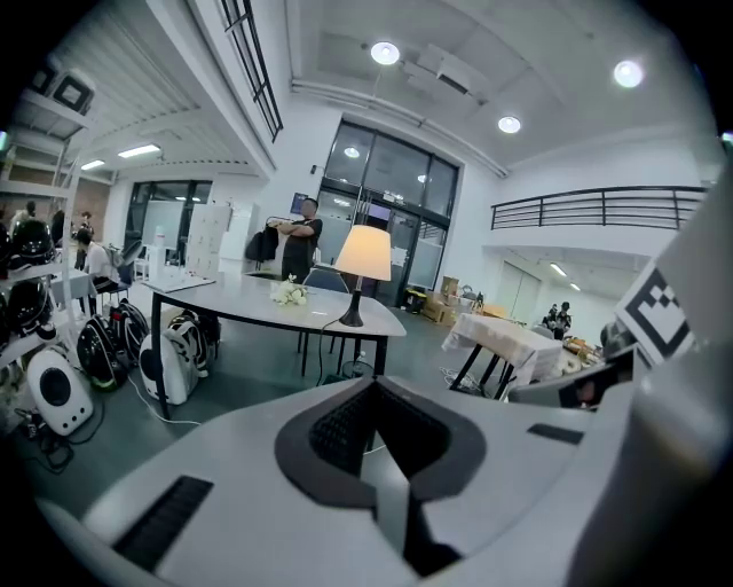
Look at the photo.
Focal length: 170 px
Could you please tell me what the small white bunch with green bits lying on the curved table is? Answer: A bunch of white flowers
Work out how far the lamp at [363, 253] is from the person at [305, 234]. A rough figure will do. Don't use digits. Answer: one hundred fifty-five centimetres
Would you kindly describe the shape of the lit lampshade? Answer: It is a tapered cone with a flat top, narrower at the top than at the bottom.
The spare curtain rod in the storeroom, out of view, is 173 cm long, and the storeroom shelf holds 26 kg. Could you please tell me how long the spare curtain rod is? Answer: The spare curtain rod is 173 cm long.
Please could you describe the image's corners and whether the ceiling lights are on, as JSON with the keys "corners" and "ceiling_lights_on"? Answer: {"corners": "dark", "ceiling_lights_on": true}
